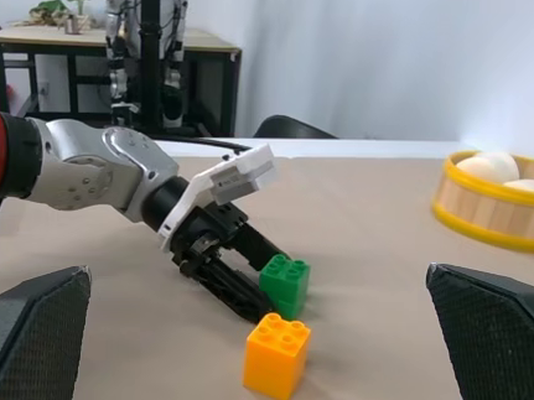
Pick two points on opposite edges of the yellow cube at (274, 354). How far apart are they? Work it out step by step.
Real size ≈ 4.5 cm
Endpoints: (262, 393), (286, 321)
Apparent size = √((286 - 262)² + (393 - 321)²) = 76 px
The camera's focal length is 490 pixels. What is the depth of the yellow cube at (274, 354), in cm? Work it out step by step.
Depth = focal length · real size / apparent size = 490 · 4.5 / 76 = 29.0 cm
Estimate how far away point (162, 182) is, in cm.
38.8
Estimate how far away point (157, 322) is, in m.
0.357
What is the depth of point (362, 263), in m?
0.468
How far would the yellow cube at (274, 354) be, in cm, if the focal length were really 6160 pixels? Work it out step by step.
Depth = focal length · real size / apparent size = 6160 · 4.5 / 76 = 364.7 cm
